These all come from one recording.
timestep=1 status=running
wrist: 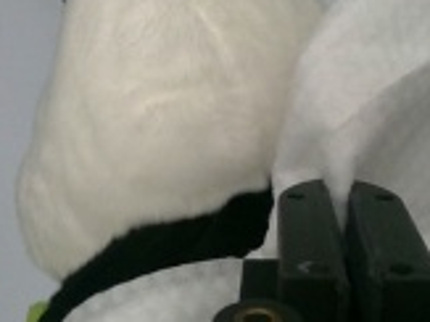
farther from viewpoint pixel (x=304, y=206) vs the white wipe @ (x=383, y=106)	The white wipe @ (x=383, y=106)
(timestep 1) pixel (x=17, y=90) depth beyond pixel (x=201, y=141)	13.1 cm
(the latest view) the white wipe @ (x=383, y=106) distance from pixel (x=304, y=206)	3.8 cm
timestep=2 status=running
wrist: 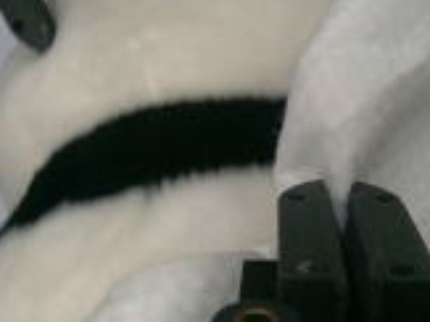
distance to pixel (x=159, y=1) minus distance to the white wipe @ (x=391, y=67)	4.3 cm
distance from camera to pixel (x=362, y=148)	12.2 cm
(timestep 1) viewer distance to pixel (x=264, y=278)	8.6 cm
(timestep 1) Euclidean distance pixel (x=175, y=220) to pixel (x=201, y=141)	2.4 cm
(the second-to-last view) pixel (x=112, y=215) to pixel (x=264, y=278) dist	9.2 cm
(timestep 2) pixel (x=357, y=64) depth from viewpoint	12.8 cm
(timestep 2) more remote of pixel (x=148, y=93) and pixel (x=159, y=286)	Pixel (x=148, y=93)
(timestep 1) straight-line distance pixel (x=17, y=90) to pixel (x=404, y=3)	21.0 cm
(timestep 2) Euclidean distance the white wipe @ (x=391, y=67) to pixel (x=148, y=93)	6.6 cm
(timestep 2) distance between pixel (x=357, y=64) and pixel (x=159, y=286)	6.7 cm
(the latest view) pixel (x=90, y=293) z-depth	13.7 cm
